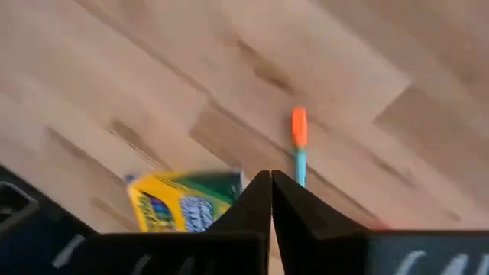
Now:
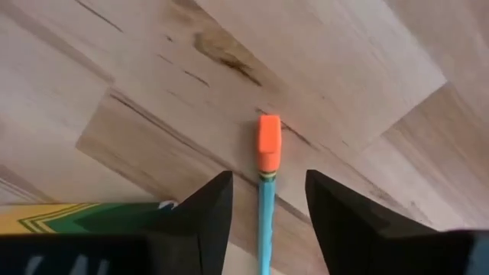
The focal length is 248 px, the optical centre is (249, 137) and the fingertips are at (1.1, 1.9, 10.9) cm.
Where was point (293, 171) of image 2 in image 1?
[318, 147]
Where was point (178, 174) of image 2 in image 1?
[244, 151]
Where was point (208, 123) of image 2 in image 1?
[262, 117]
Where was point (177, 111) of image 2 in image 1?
[245, 111]
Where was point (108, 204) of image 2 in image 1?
[201, 171]
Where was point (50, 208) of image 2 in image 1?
[170, 173]
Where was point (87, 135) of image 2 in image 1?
[195, 128]
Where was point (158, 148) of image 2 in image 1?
[233, 134]
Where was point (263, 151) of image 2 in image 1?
[295, 134]
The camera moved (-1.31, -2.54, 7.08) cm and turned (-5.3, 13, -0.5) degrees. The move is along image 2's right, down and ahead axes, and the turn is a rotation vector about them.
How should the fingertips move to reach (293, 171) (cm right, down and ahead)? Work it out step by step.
Same point in image 1: (318, 147)
Lens distortion: small
With the camera's turn undone = (318, 147) rotated by (5.3, -13, 0.5) degrees = (260, 124)
Parallax in y = 124 − 171 = -47 px
Pixels from centre = 124 − 137 = -13 px
Depth = (focal length × move down − pixels from centre × move ahead) / parallax = (248 × (-2.54) − (-13) × 7.08) / (-47) = (-629.92 − (-92.04)) / (-47) = -537.88 / (-47) = 11.4 cm
Right of the camera = (x − centre x) × depth / focal length = (293 − 249) × 11.4 / 248 = 2.0 cm
Down from the camera = (y − centre y) × depth / focal length = (171 − 137) × 11.4 / 248 = 1.6 cm
From the fingertips = (right, down, depth) − fingertips = (2.0, 1.6, 11.4) − (1.1, 1.9, 10.9) = (0.9, -0.3, 0.5) cm
Is that point where the fingertips would close? maybe
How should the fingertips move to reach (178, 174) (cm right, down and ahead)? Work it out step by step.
Same point in image 1: (244, 151)
Lens distortion: small
With the camera's turn undone = (244, 151) rotated by (5.3, -13, 0.5) degrees = (186, 128)
Parallax in y = 128 − 174 = -46 px
Pixels from centre = 128 − 137 = -9 px
Depth = (focal length × move down − pixels from centre × move ahead) / parallax = (248 × (-2.54) − (-9) × 7.08) / (-46) = (-629.92 − (-63.72)) / (-46) = -566.2 / (-46) = 12.3 cm
Right of the camera = (x − centre x) × depth / focal length = (178 − 249) × 12.3 / 248 = -3.5 cm
Down from the camera = (y − centre y) × depth / focal length = (174 − 137) × 12.3 / 248 = 1.8 cm
From the fingertips = (right, down, depth) − fingertips = (-3.5, 1.8, 12.3) − (1.1, 1.9, 10.9) = (-4.6, -0.1, 1.4) cm
Is that point where the fingertips would close? maybe
